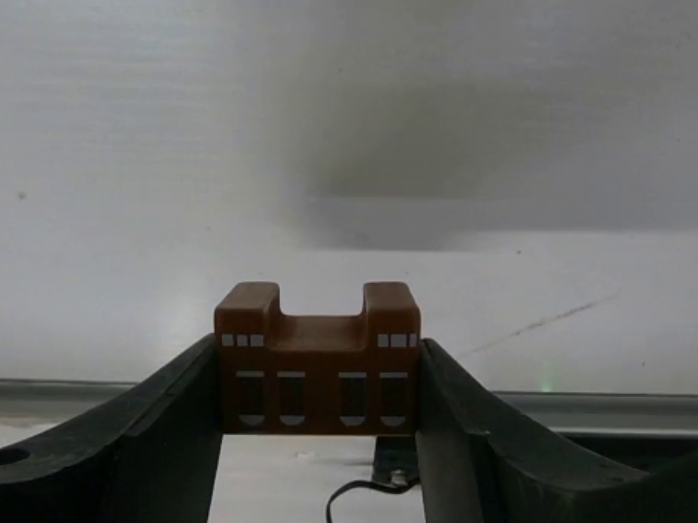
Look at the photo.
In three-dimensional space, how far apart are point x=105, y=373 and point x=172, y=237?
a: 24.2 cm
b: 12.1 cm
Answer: b: 12.1 cm
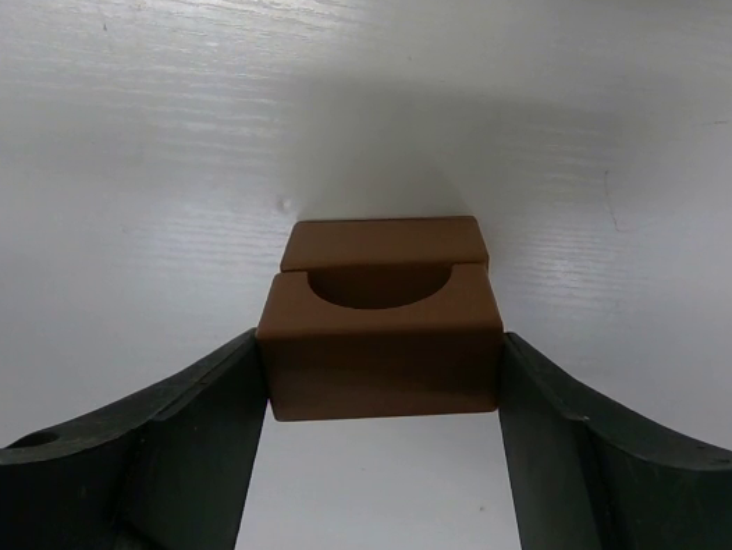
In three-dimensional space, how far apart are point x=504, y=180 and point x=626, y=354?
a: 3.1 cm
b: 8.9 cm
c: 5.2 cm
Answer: b: 8.9 cm
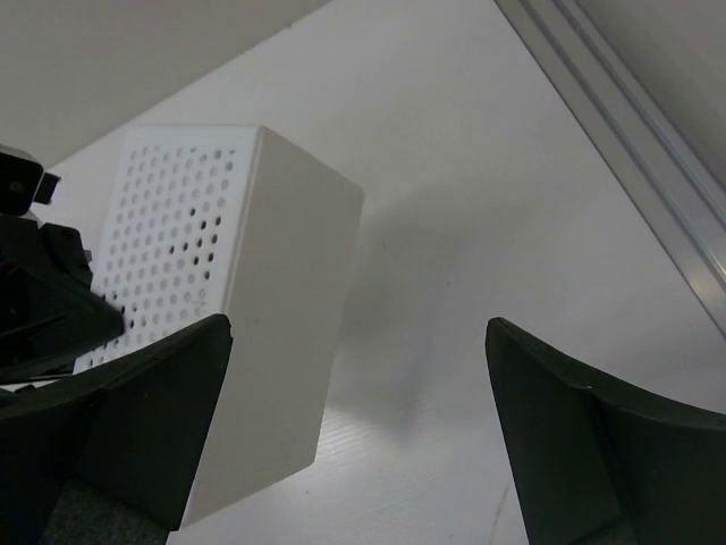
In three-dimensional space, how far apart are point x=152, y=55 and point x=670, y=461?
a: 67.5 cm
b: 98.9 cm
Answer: a: 67.5 cm
